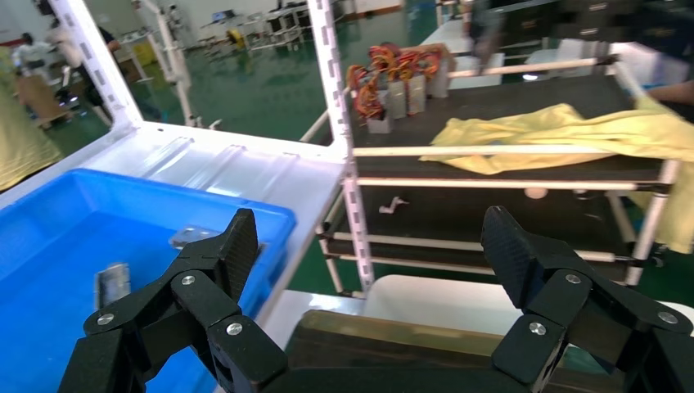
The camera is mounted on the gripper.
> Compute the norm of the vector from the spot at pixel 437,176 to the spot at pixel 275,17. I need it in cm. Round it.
About 575 centimeters, straight-line.
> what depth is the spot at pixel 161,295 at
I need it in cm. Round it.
About 11 centimeters.
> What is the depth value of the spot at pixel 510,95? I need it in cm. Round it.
It's about 144 centimeters away.
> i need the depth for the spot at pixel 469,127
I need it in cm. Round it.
Depth: 121 centimeters.
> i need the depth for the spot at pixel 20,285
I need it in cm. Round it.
It's 43 centimeters away.
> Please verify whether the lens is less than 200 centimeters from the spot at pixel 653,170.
yes
